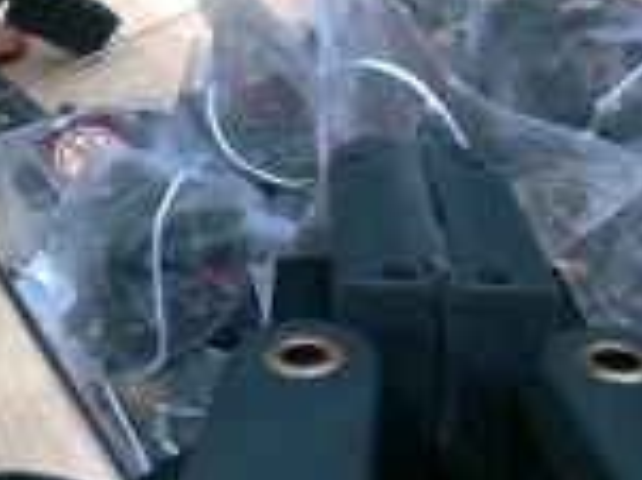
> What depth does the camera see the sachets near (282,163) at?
194 millimeters.
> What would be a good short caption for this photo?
Gripper over clear plastic bags
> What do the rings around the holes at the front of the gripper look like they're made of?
Brass-coloured metal
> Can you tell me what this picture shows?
A dark gripper is held close to a bunch of see-through plastic bags with small items inside, on a light wooden surface.
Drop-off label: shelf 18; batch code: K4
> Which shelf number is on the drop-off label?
The drop-off label says shelf 18.
